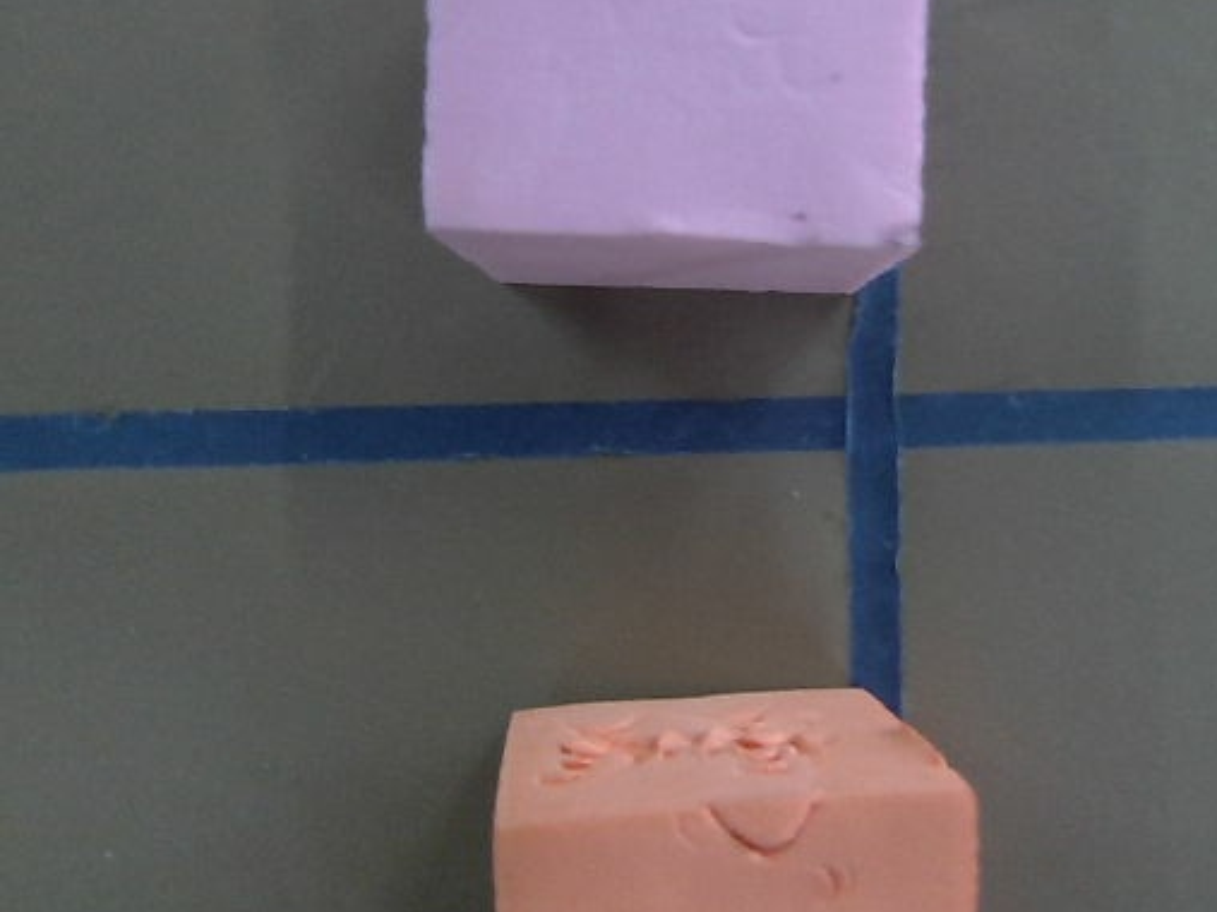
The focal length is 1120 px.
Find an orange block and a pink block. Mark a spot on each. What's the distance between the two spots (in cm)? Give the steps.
Orange block: pixel (733, 841), depth ≈ 13.5 cm
Pink block: pixel (678, 49), depth ≈ 13.8 cm
Gap in the image plane ≈ 9.7 cm
Depth gap = 13.8 − 13.5 = 0.3 cm
Distance = √(gap in the image plane² + depth gap²) = √(9.7² + 0.3²) = 9.7 cm
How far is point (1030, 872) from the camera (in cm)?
20.3
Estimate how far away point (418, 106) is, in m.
0.193
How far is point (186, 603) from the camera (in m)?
0.189
